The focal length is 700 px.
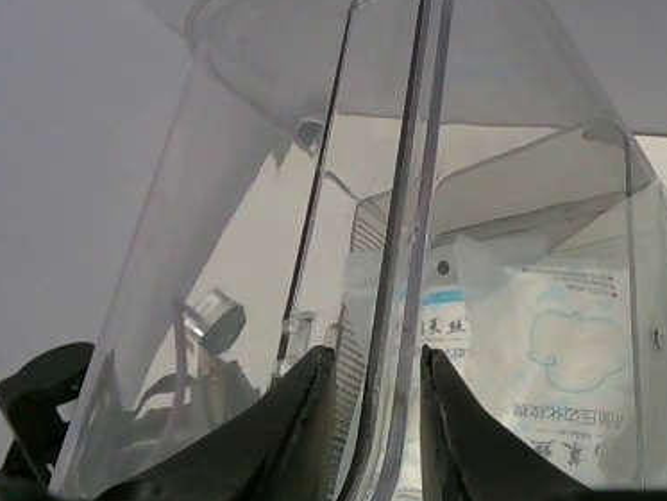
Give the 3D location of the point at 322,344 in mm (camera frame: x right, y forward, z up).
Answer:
(-2, 161, -22)

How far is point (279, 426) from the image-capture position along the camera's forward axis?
10.0 cm

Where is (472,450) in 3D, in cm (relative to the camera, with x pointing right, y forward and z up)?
(1.8, 8.8, -2.6)

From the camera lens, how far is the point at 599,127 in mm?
323

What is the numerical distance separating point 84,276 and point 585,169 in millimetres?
639

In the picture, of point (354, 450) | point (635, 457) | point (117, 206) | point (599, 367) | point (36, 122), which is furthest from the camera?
point (117, 206)

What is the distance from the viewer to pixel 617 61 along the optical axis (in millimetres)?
462

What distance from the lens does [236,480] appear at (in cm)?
7.9

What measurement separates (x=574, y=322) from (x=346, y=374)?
0.612ft

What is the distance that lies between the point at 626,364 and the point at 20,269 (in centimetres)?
67.5

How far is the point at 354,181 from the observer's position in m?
0.187

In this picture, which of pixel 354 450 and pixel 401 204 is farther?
pixel 401 204

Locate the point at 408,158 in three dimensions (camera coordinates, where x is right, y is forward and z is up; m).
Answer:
(0.018, 0.162, 0.021)

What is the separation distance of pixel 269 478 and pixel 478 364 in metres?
0.230

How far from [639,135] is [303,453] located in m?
0.497

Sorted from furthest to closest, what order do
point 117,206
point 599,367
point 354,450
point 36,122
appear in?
1. point 117,206
2. point 36,122
3. point 599,367
4. point 354,450

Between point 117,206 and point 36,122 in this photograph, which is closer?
point 36,122

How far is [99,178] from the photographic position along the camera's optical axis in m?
0.818

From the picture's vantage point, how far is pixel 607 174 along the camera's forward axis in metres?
0.333

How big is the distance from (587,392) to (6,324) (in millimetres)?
675

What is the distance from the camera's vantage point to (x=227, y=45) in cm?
33.2

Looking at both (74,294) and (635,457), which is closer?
(635,457)

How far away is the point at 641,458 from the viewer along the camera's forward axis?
266 millimetres
